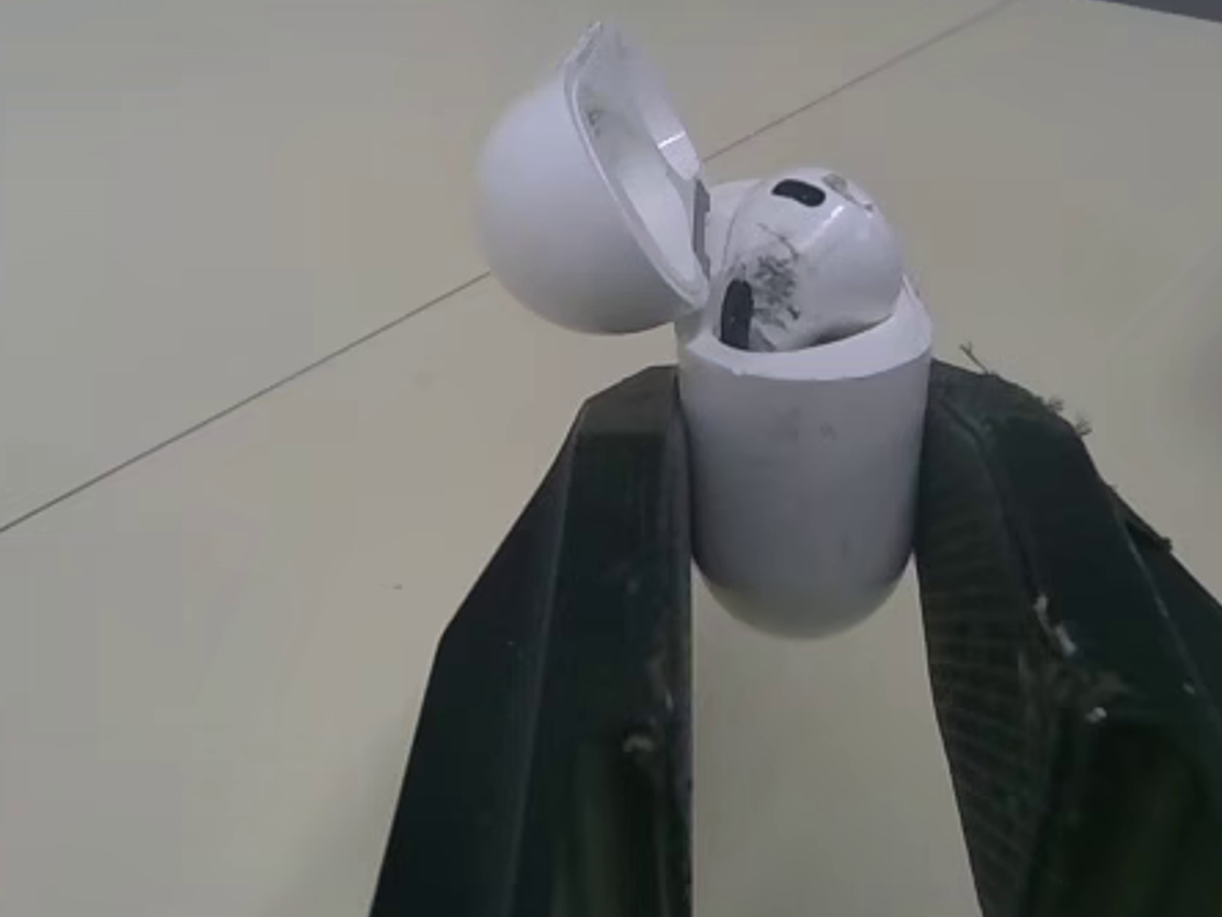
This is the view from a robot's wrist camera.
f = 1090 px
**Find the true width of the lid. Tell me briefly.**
Something like 17 millimetres.

